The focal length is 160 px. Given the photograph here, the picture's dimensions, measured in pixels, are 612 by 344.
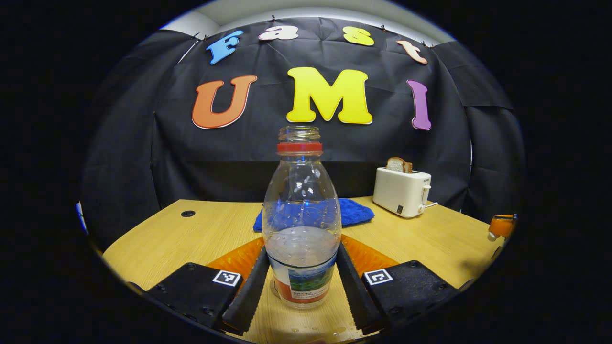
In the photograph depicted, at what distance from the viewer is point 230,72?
0.476 m

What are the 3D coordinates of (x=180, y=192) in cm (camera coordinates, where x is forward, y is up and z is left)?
(52.5, -8.8, 57.7)

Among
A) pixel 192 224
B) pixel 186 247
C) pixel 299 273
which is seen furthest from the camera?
pixel 192 224

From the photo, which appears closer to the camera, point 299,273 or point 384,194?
point 299,273

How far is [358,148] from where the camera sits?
55.0 centimetres

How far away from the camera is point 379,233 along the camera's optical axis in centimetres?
32.6

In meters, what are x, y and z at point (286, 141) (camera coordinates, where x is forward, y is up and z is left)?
(0.097, 0.025, 0.012)

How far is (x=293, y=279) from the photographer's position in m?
0.092

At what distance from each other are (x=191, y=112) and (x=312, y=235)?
0.722m

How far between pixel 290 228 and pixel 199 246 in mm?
300

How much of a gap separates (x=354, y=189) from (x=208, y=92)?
2.590 feet

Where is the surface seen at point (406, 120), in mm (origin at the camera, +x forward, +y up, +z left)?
(550, 291, -467)

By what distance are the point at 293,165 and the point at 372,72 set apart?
0.767 meters

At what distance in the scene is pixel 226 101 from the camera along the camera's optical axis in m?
0.490

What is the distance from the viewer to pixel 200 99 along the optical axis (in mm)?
471

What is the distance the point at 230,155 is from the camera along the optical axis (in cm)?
51.4

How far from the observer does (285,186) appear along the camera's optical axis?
0.095 metres

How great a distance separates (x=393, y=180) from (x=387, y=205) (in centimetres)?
10.1

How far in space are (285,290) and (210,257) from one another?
0.210 meters

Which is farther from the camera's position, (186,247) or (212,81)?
(212,81)

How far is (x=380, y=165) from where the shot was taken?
1.896 feet

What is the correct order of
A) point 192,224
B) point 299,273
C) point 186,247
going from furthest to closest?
point 192,224
point 186,247
point 299,273
